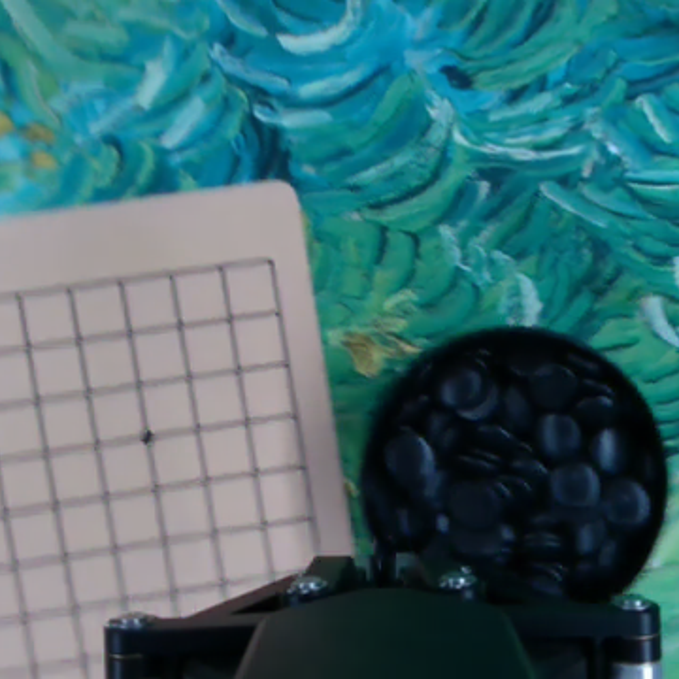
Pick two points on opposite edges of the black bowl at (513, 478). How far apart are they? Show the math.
True span ≈ 12.7 cm
Opposite edges: (377, 415), (664, 496)
Span in the image = √((664 − 377)² + (496 − 415)²) = 298 px
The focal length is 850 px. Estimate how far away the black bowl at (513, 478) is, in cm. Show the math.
Depth = focal length × true span ÷ span in the image = 850 × 12.7 ÷ 298 = 36.2 cm
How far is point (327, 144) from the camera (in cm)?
39.1
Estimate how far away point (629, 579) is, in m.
0.358
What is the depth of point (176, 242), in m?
0.390
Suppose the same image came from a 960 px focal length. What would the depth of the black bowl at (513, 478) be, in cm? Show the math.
Depth = focal length × true span ÷ span in the image = 960 × 12.7 ÷ 298 = 40.9 cm
